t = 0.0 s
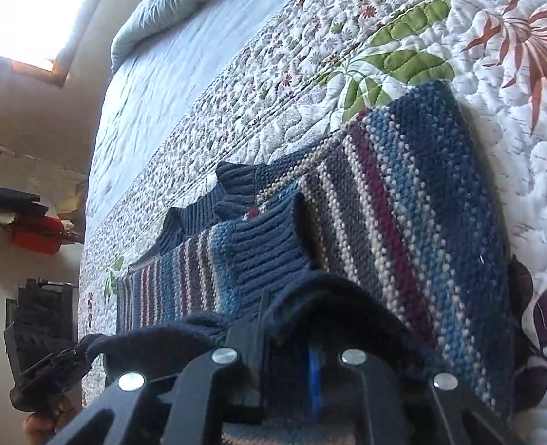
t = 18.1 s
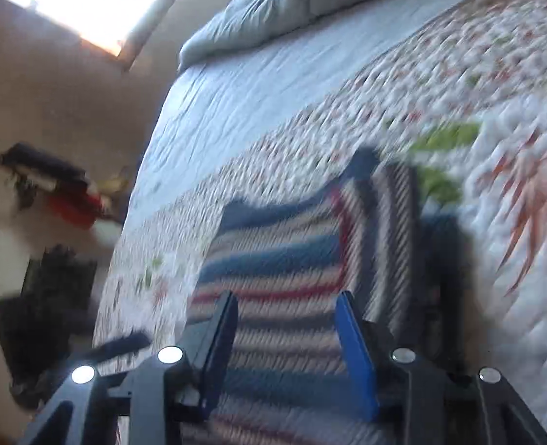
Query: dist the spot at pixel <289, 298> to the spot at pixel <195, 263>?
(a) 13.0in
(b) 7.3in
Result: a
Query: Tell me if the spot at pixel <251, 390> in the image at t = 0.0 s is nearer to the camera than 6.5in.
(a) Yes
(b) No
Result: a
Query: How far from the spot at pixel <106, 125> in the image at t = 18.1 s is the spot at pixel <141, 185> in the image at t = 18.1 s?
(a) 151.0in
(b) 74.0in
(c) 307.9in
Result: b
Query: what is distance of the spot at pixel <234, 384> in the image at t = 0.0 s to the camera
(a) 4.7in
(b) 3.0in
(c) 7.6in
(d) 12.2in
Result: b
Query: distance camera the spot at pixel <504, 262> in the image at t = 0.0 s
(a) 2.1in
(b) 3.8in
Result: b
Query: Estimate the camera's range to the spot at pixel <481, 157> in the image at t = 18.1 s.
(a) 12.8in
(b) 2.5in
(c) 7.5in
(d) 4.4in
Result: c
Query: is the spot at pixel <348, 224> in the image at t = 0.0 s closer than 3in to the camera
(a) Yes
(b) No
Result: b
